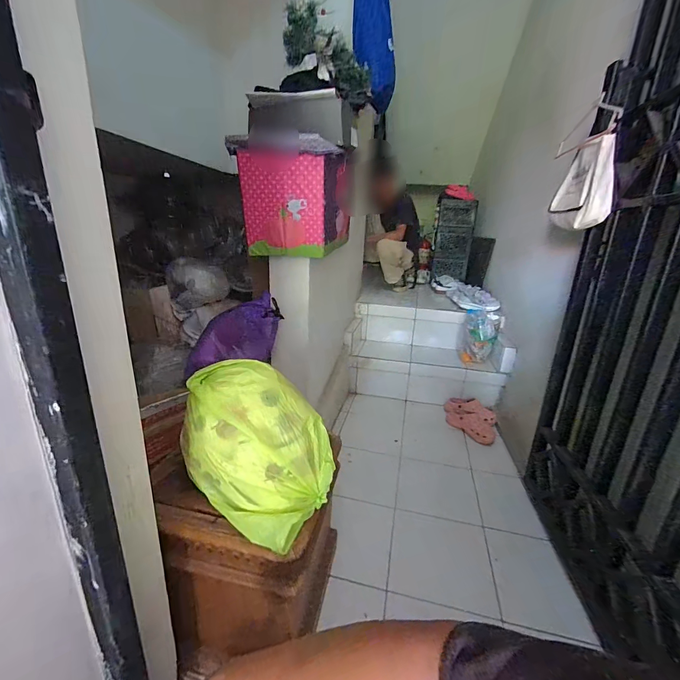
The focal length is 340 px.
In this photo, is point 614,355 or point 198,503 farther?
point 614,355

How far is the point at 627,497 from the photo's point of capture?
632 millimetres

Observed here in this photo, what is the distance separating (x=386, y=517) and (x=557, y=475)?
55.3 centimetres

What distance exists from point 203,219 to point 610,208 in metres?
1.468

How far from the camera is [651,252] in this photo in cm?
62.1

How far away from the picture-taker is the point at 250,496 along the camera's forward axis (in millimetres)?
540

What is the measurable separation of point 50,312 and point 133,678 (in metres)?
0.504

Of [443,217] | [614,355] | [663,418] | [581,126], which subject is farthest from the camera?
[443,217]

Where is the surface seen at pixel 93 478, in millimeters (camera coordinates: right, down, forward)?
(-274, 154, 372)

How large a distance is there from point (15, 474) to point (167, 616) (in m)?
0.410

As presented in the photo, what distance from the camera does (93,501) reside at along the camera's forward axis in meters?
0.373

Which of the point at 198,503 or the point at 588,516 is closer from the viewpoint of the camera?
the point at 198,503

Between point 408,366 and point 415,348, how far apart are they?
0.332ft

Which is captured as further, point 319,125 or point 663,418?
point 319,125

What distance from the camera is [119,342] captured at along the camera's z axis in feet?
1.364

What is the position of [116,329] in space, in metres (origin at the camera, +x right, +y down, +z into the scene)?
(-0.272, -0.012, 0.408)

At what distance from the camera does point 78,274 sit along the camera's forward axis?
339 millimetres

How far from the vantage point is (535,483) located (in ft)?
3.172

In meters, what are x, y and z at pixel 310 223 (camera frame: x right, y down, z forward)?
(-0.086, -0.340, 0.977)

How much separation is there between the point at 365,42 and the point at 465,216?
97.7 cm

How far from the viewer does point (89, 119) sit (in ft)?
1.174

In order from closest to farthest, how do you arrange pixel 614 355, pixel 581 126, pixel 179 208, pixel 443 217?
pixel 614 355, pixel 581 126, pixel 179 208, pixel 443 217

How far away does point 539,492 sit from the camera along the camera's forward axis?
0.954 meters
